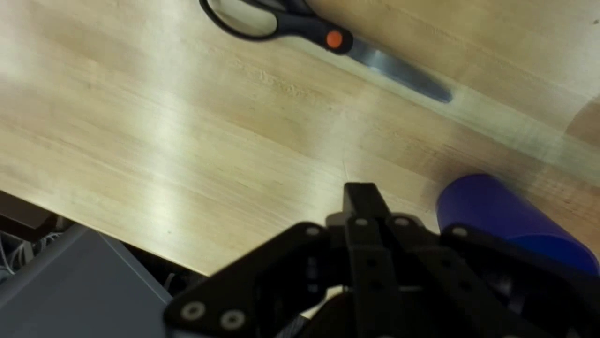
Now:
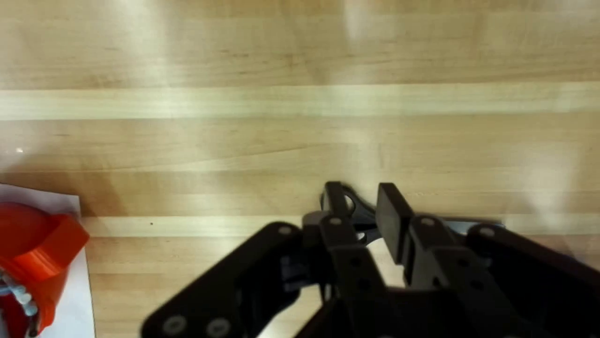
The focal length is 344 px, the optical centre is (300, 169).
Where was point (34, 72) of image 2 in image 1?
out of view
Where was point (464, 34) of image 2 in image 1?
out of view
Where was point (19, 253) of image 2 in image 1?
out of view
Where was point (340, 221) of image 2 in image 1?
on the gripper
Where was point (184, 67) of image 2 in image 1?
out of view
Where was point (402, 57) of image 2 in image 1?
out of view
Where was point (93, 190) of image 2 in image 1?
out of view
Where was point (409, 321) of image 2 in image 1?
on the gripper
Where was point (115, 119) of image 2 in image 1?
out of view
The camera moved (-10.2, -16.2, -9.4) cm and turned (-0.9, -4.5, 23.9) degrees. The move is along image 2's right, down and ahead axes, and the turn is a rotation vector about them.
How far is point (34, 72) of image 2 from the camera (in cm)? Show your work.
In image 1: out of view, so can't triangulate
Depth by eye ~ 28.3 cm
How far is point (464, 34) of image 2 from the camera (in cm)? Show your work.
In image 1: out of view, so can't triangulate
Depth by eye ~ 26.7 cm
